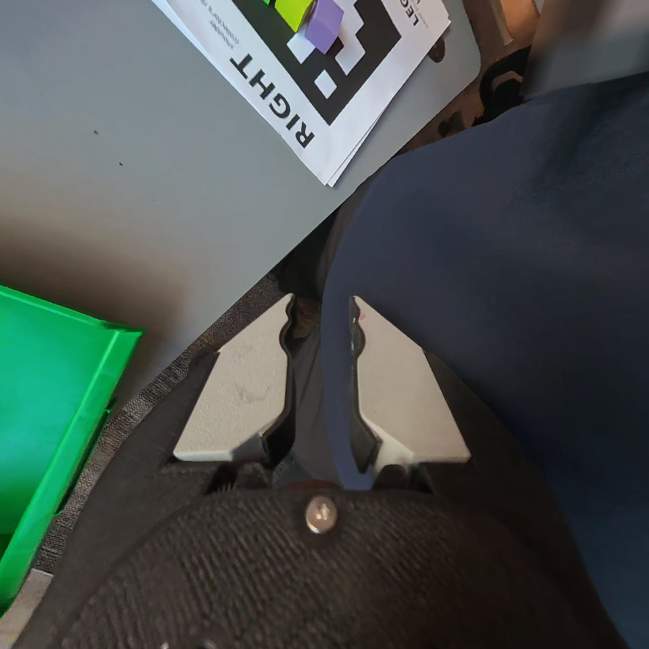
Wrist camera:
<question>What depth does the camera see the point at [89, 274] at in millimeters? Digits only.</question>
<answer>220</answer>
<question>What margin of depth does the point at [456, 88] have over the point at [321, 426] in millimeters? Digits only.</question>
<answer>141</answer>
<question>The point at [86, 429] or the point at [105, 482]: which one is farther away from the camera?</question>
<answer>point at [86, 429]</answer>
